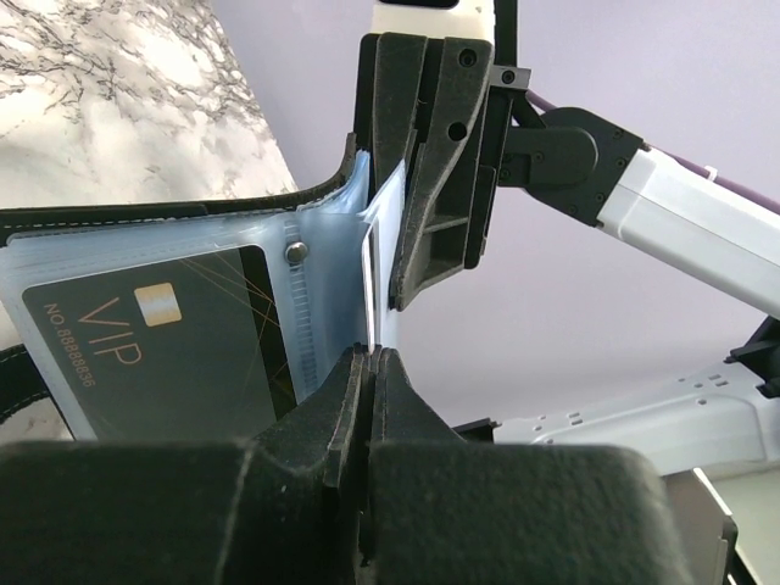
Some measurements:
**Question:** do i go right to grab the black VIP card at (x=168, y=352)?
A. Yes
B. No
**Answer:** B. No

